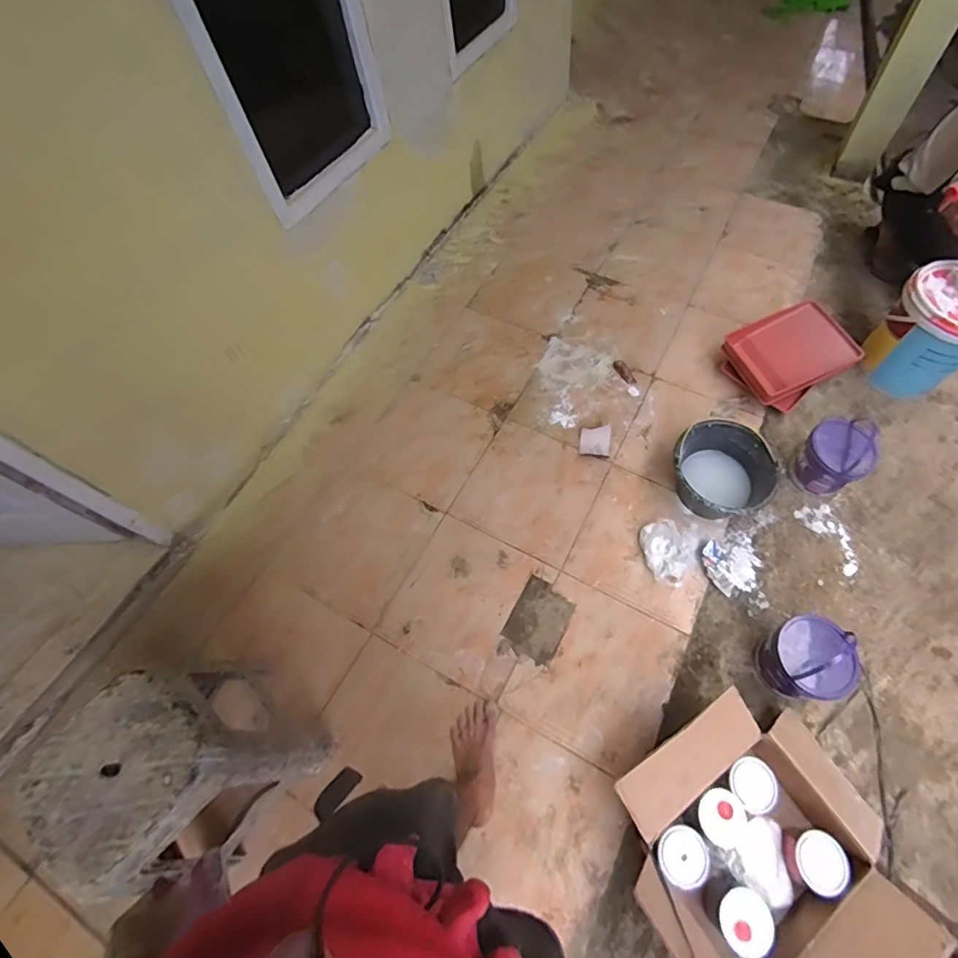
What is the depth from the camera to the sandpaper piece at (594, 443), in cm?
173.5
